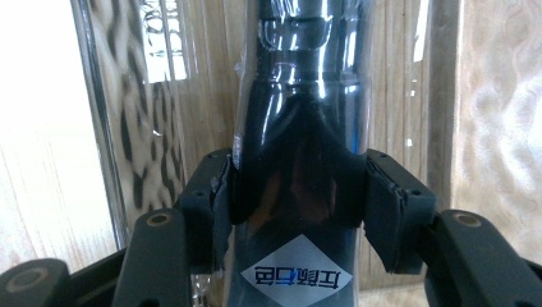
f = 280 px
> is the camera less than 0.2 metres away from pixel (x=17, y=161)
yep
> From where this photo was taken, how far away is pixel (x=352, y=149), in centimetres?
The camera is separated from pixel (x=352, y=149) by 8 centimetres.
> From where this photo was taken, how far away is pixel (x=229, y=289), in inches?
Pixel (x=229, y=289) has a depth from the camera of 3 inches.
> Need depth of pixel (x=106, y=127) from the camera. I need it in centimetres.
Measured from the camera, pixel (x=106, y=127) is 13 centimetres away.
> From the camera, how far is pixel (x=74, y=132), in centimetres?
From the viewpoint of this photo, pixel (x=74, y=132) is 13 centimetres away.
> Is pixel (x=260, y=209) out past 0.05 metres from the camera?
yep
